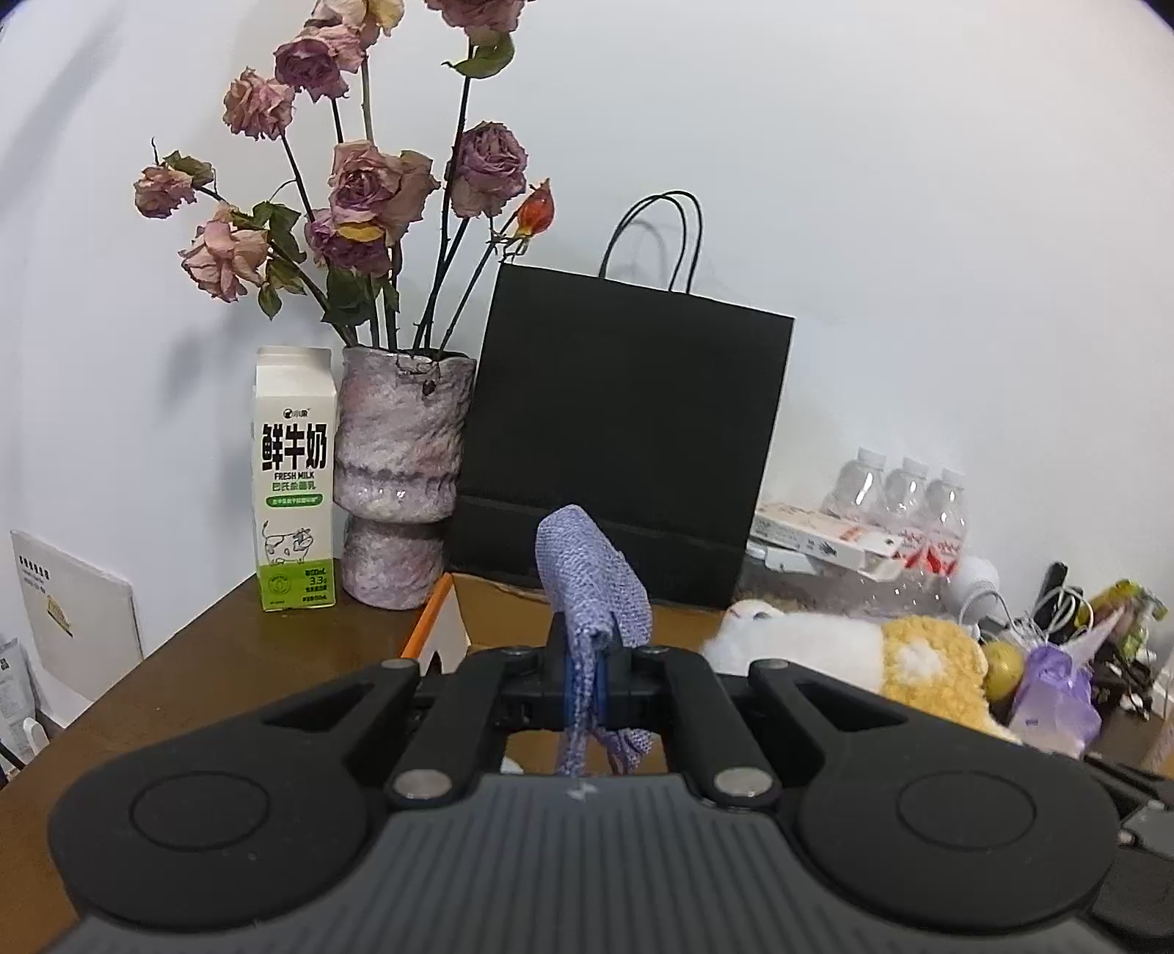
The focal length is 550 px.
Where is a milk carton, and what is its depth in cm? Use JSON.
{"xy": [295, 382], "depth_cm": 40.8}
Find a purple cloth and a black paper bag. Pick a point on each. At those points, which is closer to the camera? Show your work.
Purple cloth: at (588, 581), depth ≈ 13.9 cm
Black paper bag: at (625, 402), depth ≈ 44.1 cm
Comparison: 13.9 < 44.1
Closer to the camera: purple cloth
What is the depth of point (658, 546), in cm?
46.3
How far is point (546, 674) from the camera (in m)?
0.101
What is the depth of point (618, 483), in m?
0.455
